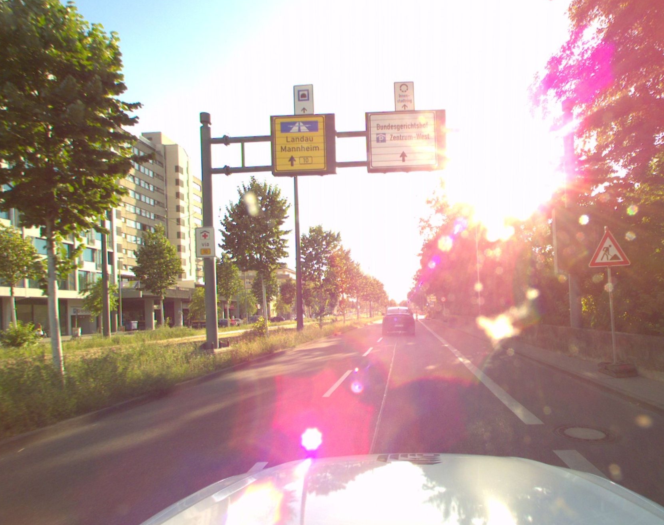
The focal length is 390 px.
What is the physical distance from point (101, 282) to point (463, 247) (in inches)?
1420

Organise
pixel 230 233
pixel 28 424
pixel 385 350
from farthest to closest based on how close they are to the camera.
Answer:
pixel 230 233
pixel 385 350
pixel 28 424

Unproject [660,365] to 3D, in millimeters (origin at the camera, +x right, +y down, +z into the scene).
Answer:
(5791, 1753, 5758)

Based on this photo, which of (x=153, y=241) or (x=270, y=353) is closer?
(x=270, y=353)

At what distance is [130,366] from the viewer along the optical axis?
7810mm

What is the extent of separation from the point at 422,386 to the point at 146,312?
62.6 m

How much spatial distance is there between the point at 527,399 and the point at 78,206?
7.99m

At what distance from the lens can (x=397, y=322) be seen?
21.8 m

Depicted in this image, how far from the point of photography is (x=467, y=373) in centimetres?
832

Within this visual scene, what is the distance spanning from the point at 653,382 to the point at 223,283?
1419 inches

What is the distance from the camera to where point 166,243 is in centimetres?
2939

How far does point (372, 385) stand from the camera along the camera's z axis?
759 centimetres

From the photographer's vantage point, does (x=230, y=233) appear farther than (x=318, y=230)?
No

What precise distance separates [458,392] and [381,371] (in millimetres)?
3024

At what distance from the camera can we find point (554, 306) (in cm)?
1684

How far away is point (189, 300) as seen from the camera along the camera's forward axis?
63.8m

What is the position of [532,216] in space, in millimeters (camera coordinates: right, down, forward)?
(7756, -1812, 14054)

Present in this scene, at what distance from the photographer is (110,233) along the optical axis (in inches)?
315

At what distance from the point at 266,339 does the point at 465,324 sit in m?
17.7

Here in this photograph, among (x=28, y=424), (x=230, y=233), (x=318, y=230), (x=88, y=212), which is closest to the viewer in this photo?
(x=28, y=424)

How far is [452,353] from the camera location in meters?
12.3

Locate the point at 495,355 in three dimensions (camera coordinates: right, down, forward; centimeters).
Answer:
(521, 289, 1139)
